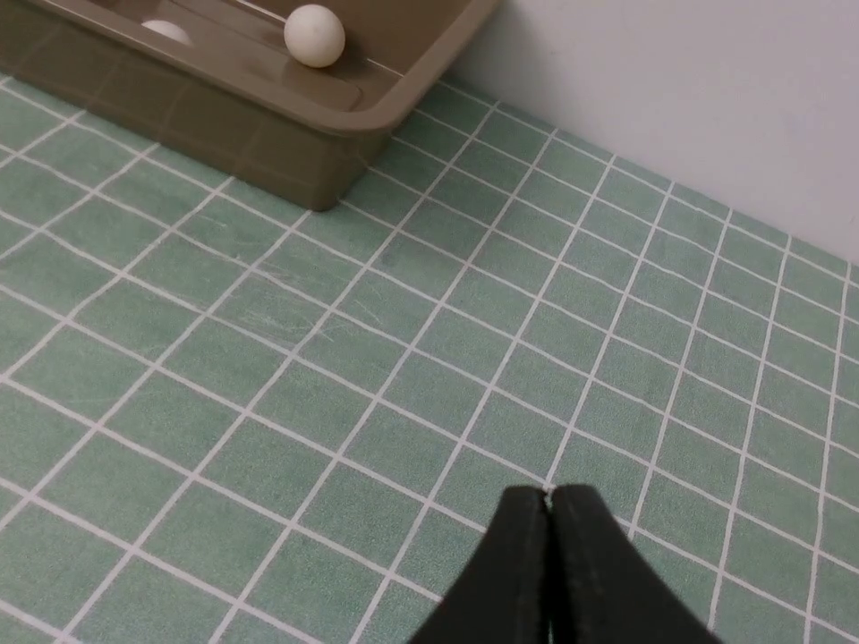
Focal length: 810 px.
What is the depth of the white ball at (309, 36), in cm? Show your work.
True size ≈ 4.0 cm
Endpoints: (284, 36), (344, 36)
Apparent size = 344 - 284 = 60 px
Depth = focal length * true size / apparent size = 810 * 4.0 / 60 = 54.0 cm
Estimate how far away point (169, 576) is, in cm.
32.8
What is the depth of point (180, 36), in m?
0.545
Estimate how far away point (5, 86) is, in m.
0.474
